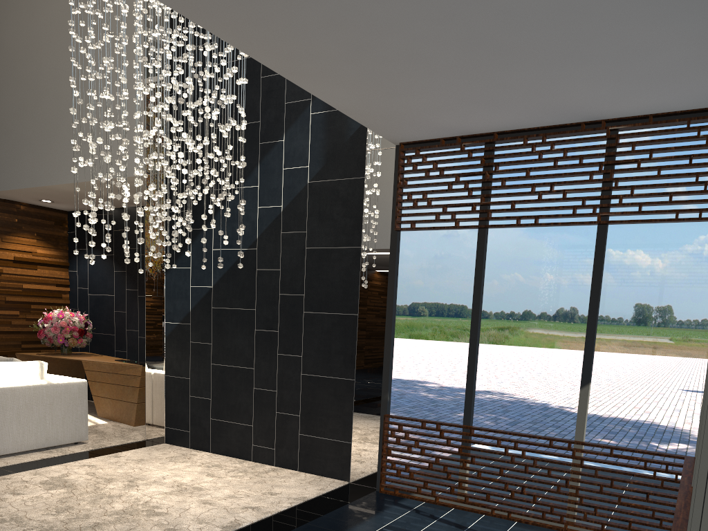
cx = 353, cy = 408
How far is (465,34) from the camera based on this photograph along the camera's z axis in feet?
9.26

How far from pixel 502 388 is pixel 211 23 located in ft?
9.73

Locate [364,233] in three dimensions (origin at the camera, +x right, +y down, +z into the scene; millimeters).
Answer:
(89, -1457, 4953)

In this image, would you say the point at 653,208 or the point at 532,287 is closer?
the point at 653,208

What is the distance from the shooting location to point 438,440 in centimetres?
481

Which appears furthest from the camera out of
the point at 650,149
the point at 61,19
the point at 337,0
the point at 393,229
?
the point at 61,19

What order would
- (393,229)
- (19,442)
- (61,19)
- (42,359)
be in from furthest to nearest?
(42,359) → (61,19) → (19,442) → (393,229)

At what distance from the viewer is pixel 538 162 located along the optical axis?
13.5 ft

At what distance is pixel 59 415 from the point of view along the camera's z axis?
233 inches

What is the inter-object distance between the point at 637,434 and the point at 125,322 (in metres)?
6.95

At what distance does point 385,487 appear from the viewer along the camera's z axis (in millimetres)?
4981

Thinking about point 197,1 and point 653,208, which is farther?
point 653,208

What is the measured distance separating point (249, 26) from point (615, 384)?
3.09m

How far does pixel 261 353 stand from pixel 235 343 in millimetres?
337

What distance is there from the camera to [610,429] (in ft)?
13.6

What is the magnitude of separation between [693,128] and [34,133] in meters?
6.92

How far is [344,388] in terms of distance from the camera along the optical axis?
17.1 ft

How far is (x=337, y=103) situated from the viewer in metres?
3.81

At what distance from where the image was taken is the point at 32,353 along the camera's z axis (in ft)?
26.8

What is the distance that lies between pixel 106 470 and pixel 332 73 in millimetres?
3724

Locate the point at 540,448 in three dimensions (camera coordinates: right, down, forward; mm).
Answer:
(1376, 293, 4402)

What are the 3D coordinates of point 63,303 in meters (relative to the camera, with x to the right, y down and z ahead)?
(-4.36, -1.59, 8.97)

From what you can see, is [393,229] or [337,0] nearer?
[337,0]
